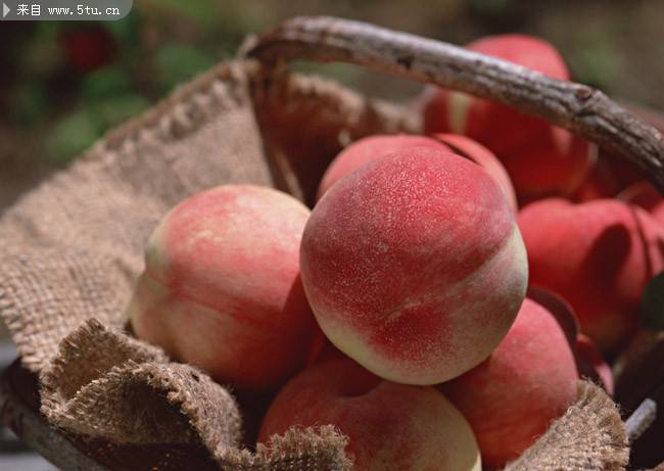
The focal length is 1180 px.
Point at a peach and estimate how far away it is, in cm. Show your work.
Location: (415, 266)
Edges: (407, 149), (423, 384)
Span in the image = sqrt((423 - 407)**2 + (384 - 149)**2) = 236 px
Physical span ~ 7.8 cm
Distance = focal length * physical span / span in the image = 1180 * 7.8 / 236 = 39.0 cm
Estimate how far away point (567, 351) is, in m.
0.420
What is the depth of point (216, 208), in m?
0.429
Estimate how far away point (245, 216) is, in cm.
42.6
